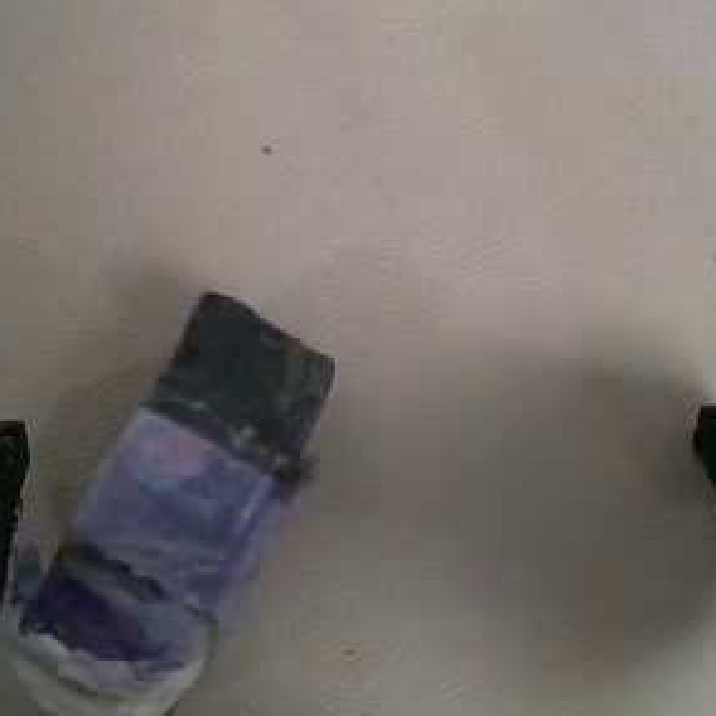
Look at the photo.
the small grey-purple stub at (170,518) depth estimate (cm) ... 9
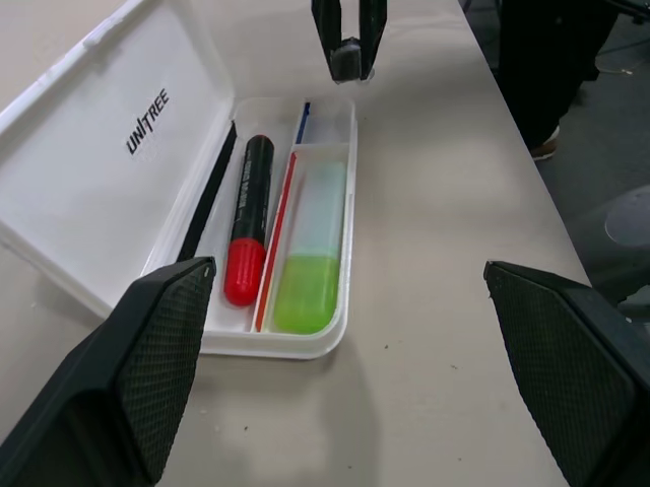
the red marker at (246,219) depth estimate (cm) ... 21
